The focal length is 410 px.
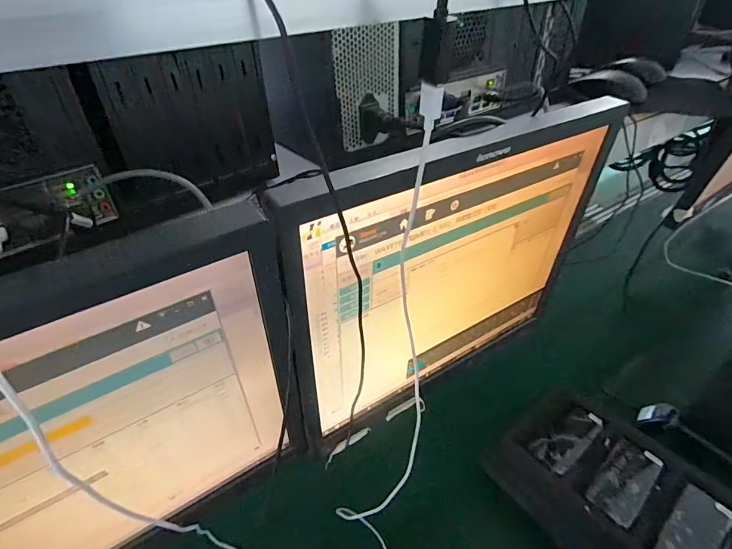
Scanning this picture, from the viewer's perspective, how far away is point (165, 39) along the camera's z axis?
20.1 cm

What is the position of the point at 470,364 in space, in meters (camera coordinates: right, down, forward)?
(0.230, 0.201, 0.899)

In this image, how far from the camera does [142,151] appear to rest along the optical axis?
31.2cm

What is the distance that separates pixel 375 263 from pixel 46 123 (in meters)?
0.246

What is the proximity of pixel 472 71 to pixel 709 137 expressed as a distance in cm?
50.8

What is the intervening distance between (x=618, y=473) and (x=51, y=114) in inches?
35.79

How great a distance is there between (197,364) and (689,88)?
0.848 meters

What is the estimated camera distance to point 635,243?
90.0 centimetres

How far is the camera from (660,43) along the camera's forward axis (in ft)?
2.348

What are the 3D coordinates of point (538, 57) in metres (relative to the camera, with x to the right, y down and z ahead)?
(0.220, -0.277, 0.528)

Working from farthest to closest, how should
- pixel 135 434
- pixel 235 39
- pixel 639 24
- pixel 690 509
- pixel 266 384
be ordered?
pixel 639 24, pixel 690 509, pixel 266 384, pixel 135 434, pixel 235 39

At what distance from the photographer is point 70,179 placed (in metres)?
0.290

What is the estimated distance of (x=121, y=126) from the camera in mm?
297

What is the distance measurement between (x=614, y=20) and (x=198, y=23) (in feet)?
2.745

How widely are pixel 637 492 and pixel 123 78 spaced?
2.943 feet

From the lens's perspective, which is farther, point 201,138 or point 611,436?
point 611,436

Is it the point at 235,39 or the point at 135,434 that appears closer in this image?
the point at 235,39

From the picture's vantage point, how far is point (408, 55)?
1.365 feet

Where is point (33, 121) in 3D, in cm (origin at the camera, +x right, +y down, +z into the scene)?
(-21.8, -10.0, 26.1)

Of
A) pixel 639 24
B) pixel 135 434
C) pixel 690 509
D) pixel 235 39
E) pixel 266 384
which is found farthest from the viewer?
pixel 639 24

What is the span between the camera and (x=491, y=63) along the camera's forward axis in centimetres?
47.8

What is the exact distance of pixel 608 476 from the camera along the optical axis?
2.326ft
